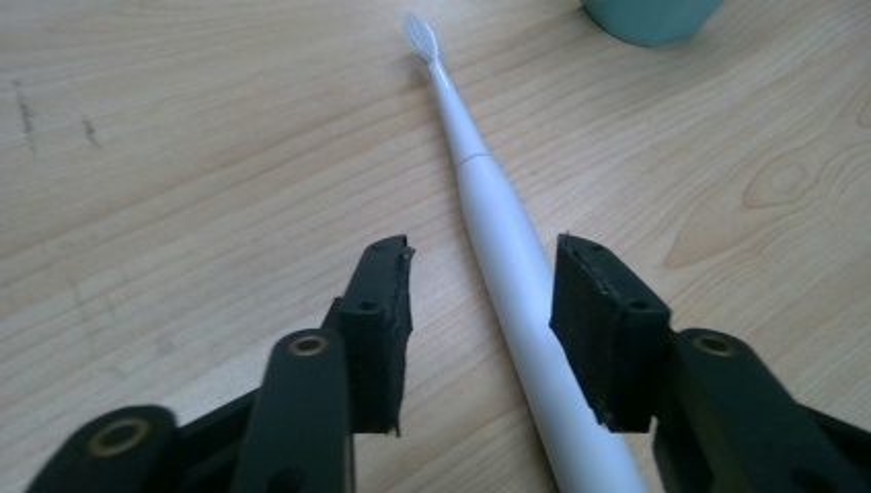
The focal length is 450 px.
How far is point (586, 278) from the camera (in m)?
0.084
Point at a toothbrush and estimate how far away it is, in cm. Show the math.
Location: (504, 235)
Endpoints: (482, 273), (540, 248)
Span in pixels = √((540 - 482)² + (273 - 248)²) = 63 px
Real span ≈ 2.4 cm
Depth = focal length × real span / span in pixels = 450 × 2.4 / 63 = 17.1 cm
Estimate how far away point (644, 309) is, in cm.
7.3
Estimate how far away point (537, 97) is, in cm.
21.6
